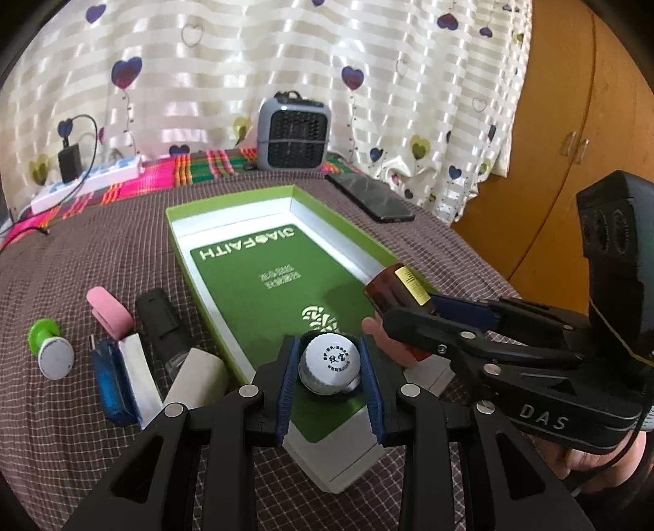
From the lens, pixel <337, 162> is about 51.5 centimeters away.
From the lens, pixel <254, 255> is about 21.9 centimeters away.
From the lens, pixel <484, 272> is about 28.3 centimeters away.
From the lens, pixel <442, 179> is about 74.6 centimeters away.
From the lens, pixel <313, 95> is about 46.0 centimeters away.
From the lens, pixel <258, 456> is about 10.6 centimeters away.
